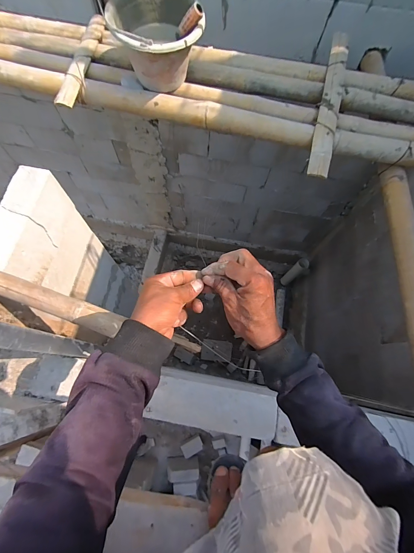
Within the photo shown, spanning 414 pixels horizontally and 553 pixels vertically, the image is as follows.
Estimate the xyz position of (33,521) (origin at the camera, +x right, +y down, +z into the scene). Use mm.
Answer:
(-131, 184, 199)

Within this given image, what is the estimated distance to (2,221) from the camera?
795mm

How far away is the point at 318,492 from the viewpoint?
0.494ft

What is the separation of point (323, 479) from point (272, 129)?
859 mm

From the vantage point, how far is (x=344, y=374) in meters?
1.71

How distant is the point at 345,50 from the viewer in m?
0.91

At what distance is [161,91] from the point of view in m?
0.84

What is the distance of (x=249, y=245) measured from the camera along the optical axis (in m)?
2.76

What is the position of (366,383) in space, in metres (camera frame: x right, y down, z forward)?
(0.871, 0.581, 1.438)

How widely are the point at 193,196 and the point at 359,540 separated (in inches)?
85.55

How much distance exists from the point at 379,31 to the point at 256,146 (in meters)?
0.72

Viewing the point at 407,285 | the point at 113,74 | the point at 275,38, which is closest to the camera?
the point at 407,285

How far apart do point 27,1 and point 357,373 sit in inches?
97.34

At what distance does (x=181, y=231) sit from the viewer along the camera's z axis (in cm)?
267.3

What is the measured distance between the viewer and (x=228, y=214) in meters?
2.34

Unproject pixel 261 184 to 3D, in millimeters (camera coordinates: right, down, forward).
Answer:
(393, -662, 1900)

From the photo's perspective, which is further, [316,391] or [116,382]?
[316,391]

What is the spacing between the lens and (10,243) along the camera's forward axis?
774 mm

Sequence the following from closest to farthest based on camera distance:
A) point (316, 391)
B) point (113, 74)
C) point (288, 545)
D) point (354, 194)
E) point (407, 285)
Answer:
point (288, 545) < point (316, 391) < point (407, 285) < point (113, 74) < point (354, 194)

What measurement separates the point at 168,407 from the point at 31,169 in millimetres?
847

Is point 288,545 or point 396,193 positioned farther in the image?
point 396,193

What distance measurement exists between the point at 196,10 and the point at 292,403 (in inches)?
36.48

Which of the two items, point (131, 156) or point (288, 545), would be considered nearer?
point (288, 545)
